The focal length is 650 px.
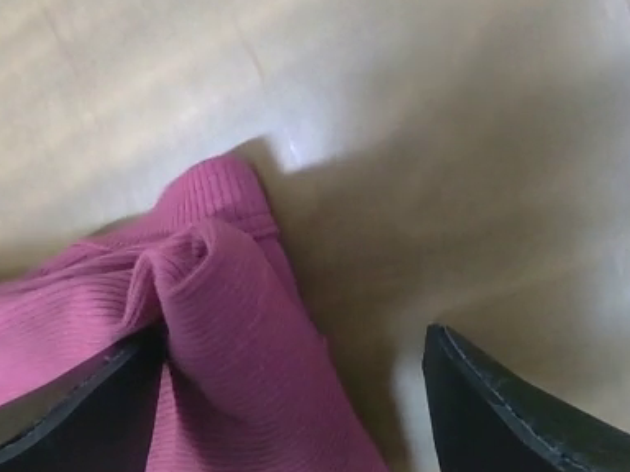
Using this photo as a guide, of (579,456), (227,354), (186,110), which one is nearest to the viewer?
(579,456)

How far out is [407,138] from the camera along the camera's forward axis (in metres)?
0.14

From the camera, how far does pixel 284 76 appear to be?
14.8 cm

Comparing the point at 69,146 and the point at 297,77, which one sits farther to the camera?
the point at 69,146

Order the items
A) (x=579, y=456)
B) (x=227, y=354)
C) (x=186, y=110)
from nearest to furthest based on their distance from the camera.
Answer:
(x=579, y=456) → (x=227, y=354) → (x=186, y=110)

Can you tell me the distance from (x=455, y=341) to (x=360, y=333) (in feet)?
0.11

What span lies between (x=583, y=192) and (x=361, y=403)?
73 millimetres

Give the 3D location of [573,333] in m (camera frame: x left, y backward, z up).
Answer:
(-0.057, -0.142, -0.022)

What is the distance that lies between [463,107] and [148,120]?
3.00 inches

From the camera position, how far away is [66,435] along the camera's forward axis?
92 millimetres

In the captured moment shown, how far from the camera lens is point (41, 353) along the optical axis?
15.5 centimetres

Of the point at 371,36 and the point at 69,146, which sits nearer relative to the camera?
the point at 371,36

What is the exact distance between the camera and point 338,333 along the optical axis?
16.0 cm

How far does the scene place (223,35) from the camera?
14.9cm

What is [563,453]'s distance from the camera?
76mm

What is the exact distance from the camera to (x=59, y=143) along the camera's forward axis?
171 millimetres

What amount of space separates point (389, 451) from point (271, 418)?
0.04 metres

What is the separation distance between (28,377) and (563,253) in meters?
0.13

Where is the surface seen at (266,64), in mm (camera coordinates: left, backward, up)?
(11, -148, 39)

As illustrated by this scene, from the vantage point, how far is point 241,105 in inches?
6.00

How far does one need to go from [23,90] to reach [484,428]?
14.2cm

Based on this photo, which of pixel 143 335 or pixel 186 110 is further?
pixel 186 110

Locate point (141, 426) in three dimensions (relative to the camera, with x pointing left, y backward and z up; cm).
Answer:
(3.5, -12.9, -3.9)
